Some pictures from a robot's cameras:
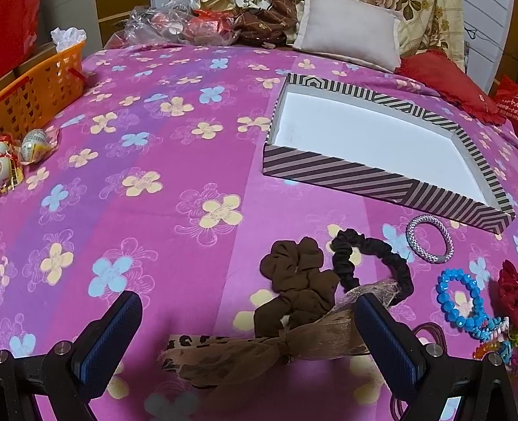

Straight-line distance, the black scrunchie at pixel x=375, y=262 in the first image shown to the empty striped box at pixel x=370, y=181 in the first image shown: 7.8 centimetres.
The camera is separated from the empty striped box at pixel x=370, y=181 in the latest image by 22.7 centimetres.
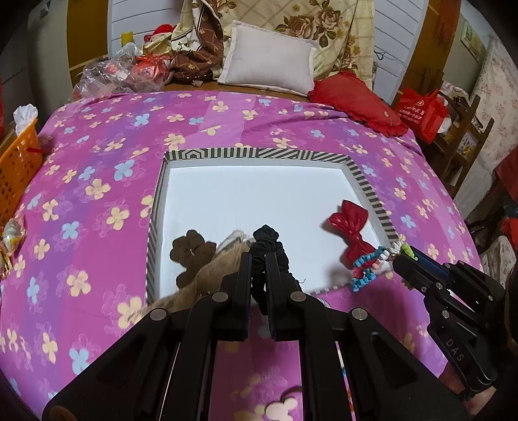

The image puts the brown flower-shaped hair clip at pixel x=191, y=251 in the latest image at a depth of 20.9 centimetres.
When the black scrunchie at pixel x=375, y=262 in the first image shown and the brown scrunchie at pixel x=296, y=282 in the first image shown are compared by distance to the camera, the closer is the brown scrunchie.
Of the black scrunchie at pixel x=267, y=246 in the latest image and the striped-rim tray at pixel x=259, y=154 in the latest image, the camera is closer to the black scrunchie.
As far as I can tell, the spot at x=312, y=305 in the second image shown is 7.3 centimetres from the camera.
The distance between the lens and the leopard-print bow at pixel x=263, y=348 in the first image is 11.9 centimetres.
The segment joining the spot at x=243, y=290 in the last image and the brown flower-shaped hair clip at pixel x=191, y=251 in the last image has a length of 14.0 centimetres.
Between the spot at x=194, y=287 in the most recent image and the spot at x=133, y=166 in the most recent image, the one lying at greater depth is the spot at x=133, y=166 in the most recent image.
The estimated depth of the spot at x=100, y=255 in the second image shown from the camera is 19.8 centimetres.
